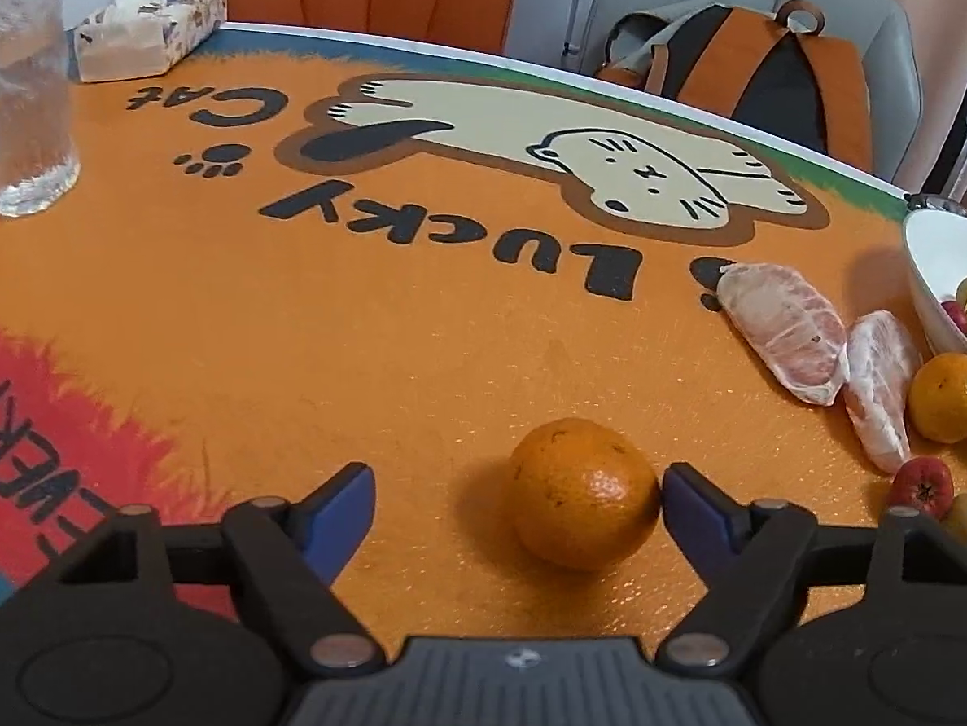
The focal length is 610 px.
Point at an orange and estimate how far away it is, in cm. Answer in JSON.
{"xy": [582, 494], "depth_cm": 14.5}
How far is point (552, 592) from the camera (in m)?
0.159
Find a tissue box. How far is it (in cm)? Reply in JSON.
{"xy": [149, 25], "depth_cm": 35.1}
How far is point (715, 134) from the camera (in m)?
0.427
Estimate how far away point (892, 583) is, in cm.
6.6
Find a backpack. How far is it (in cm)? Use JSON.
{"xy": [755, 74], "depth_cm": 64.3}
